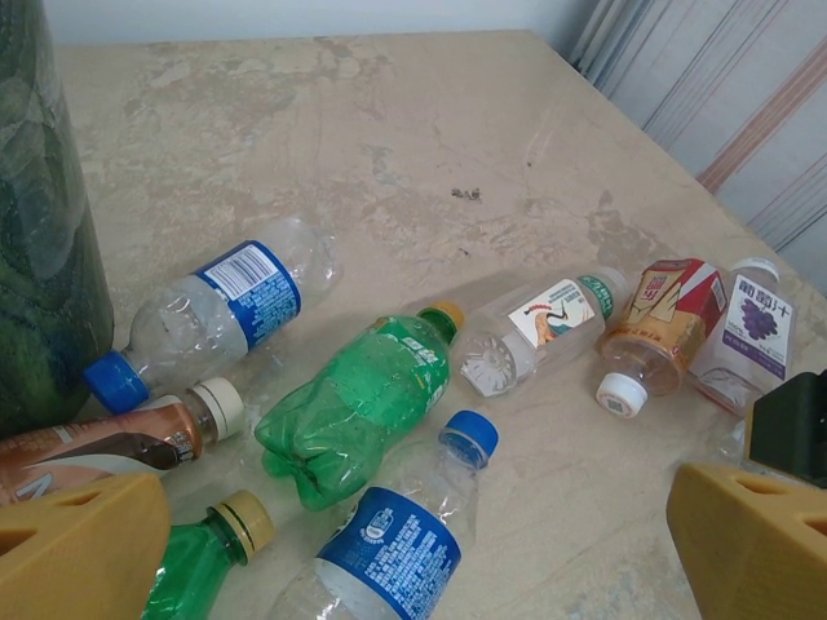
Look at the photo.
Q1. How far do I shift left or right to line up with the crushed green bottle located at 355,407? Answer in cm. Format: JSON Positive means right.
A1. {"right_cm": -2.8}

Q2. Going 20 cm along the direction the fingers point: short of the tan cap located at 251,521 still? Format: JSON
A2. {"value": false}

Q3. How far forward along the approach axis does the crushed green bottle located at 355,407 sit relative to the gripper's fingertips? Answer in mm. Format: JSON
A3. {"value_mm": 136}

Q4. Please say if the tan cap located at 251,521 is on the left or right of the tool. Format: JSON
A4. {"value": "left"}

